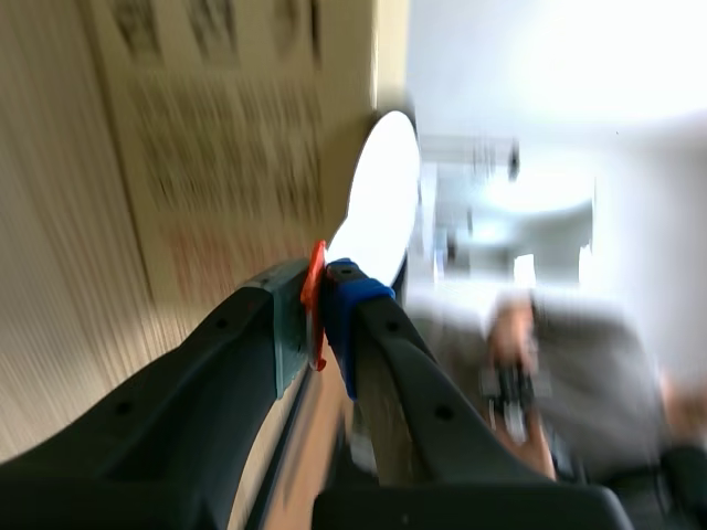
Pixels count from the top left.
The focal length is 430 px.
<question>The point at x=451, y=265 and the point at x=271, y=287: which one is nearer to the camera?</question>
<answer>the point at x=271, y=287</answer>
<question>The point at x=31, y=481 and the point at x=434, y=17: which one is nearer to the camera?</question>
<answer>the point at x=31, y=481</answer>
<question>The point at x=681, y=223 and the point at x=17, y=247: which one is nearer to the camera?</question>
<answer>the point at x=17, y=247</answer>
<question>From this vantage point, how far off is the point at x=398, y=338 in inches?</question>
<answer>about 3.2 inches</answer>
